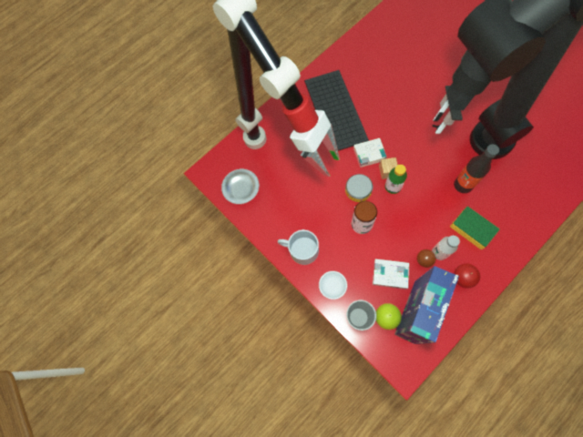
What's the range from the camera to the sponge at [475, 228] in metres? Tell me briefly.
=> The depth at the sponge at [475, 228] is 1.17 m.
How far are the cup at [361, 315] and the bottle at [475, 170] from each other in metres? Answer in a sentence.
=> A string stretched from the cup at [361, 315] to the bottle at [475, 170] would measure 0.52 m.
Estimate the camera's range to the point at [28, 156]. (Unit: metres) Answer in a sentence.
=> In this image, the depth of the point at [28, 156] is roughly 2.14 m.
From this vantage point, how far off is the bottle at [475, 170] in metres? Tell me briefly.
=> The bottle at [475, 170] sits 1.11 m from the camera.
Is the camera closer to the point at [475, 86] than to the point at [564, 218]?
=> yes
The cup at [361, 315] and the point at [38, 134]: which one is nearer to the camera? Answer in a sentence.
=> Measured from the camera, the closer of the cup at [361, 315] and the point at [38, 134] is the cup at [361, 315].
Estimate the distance from the camera to the point at [369, 196]. (Unit: metres) Answer in a sentence.
=> From the lens, the point at [369, 196] is about 1.24 m away.
